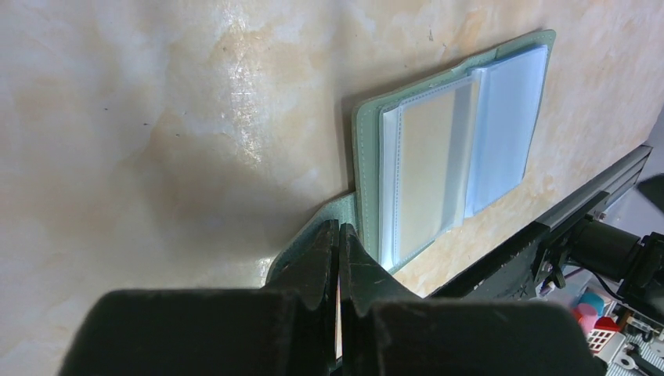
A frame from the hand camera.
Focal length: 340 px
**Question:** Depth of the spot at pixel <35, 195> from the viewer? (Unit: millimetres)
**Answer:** 82 mm, roughly.

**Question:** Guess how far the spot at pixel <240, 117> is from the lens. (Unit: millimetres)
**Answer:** 107 mm or so.

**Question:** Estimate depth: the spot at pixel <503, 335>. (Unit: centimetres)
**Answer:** 3.0 cm.

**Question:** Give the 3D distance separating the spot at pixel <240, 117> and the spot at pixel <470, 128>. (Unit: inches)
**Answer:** Looks like 5.0 in.

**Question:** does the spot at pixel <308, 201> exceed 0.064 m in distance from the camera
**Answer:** Yes

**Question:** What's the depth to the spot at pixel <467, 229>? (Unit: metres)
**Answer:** Maybe 0.248 m.

